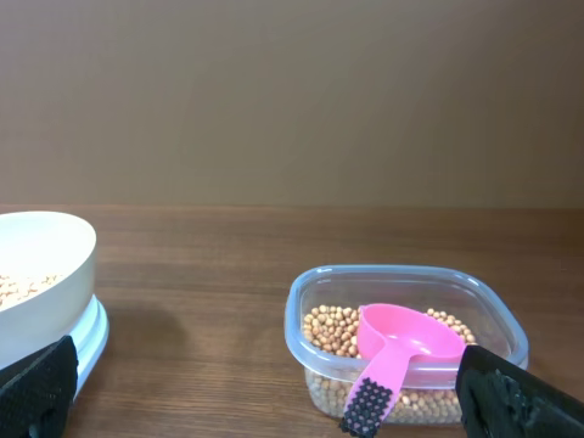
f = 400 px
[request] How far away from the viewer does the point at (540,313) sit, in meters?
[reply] Looking through the camera, the point at (540,313) is about 0.411 m away.
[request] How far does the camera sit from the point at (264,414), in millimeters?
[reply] Looking through the camera, the point at (264,414) is about 295 mm away.
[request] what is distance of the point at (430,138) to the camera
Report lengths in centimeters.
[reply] The point at (430,138) has a depth from the camera of 59.1 cm.
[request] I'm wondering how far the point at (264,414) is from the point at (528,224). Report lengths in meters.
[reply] The segment joining the point at (528,224) and the point at (264,414) has a length of 0.490 m.
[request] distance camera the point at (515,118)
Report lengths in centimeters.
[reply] Relative to the camera, the point at (515,118) sits at a depth of 57.8 cm.
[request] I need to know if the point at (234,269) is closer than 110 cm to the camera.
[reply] yes
